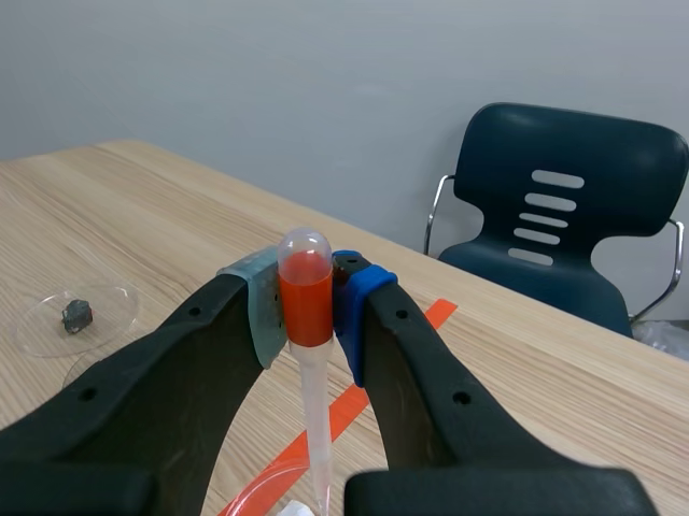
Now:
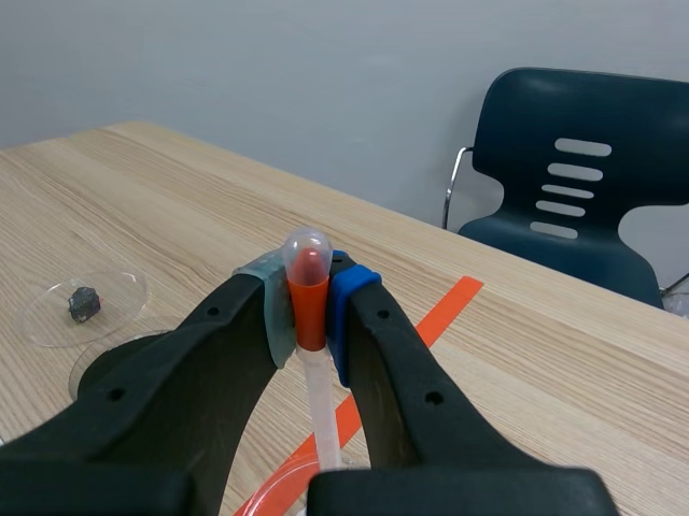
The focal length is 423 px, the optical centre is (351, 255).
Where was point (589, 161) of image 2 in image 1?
[563, 192]
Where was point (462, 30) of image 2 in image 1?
[446, 66]
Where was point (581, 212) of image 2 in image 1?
[556, 240]
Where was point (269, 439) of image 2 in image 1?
[252, 446]
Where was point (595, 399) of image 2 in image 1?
[555, 415]
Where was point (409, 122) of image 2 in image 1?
[394, 149]
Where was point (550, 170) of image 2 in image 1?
[527, 199]
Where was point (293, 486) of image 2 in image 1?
[272, 490]
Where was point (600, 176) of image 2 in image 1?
[573, 207]
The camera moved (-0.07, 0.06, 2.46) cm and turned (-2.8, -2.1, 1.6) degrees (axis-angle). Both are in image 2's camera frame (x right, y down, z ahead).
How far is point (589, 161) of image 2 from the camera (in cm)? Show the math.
In image 1: (563, 192)
Lens distortion: small
Corrected for the turn = (563, 192) rotated by (2.8, 2.1, -1.6) degrees = (583, 163)
Parallax in x = 583 - 589 = -6 px, too small to triangulate
Estimated depth ≈ 89.5 cm
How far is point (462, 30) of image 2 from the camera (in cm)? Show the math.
In image 1: (446, 66)
Lens distortion: small
Corrected for the turn = (446, 66) rotated by (2.8, 2.1, -1.6) degrees = (459, 36)
Parallax in y = 36 - 30 = 6 px, too small to triangulate
Estimated depth ≈ 90.5 cm
